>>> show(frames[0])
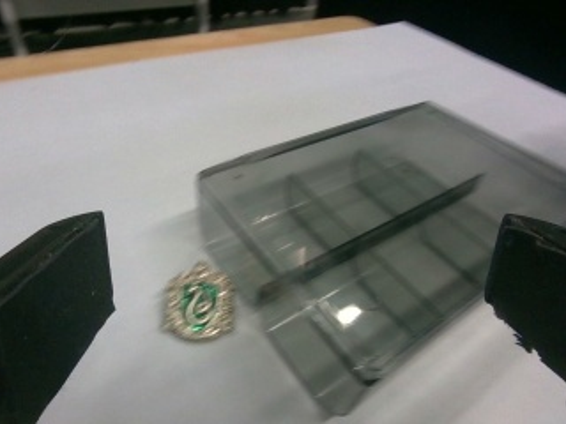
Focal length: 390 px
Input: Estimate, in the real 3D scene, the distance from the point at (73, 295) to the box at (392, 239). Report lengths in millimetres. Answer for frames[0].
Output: Around 193 millimeters, point to point.
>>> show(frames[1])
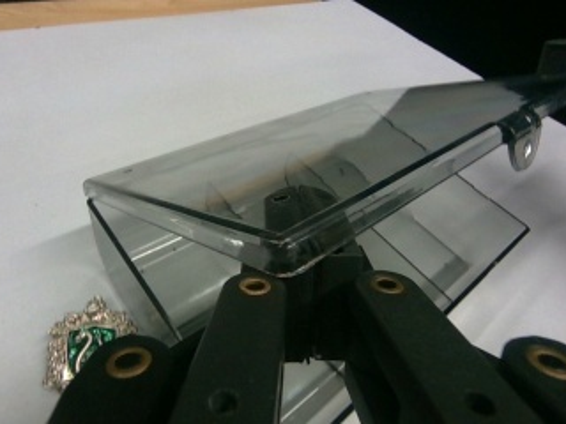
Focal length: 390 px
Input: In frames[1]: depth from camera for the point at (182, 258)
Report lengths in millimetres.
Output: The point at (182, 258) sits about 194 millimeters away.
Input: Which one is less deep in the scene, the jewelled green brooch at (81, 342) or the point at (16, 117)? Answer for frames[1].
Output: The jewelled green brooch at (81, 342).
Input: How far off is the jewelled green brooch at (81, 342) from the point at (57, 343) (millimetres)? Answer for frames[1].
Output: roughly 10 millimeters
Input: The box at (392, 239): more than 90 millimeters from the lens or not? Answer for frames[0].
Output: Yes
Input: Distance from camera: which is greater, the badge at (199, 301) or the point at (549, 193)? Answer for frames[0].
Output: the point at (549, 193)
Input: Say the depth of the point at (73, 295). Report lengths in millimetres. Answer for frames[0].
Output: I'd say 74 millimeters.
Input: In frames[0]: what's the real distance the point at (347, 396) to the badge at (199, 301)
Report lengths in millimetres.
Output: 79 millimeters or so.
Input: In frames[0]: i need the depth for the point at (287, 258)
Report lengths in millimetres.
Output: Approximately 217 millimeters.
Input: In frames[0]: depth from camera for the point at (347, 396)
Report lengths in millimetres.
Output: Depth: 140 millimeters.
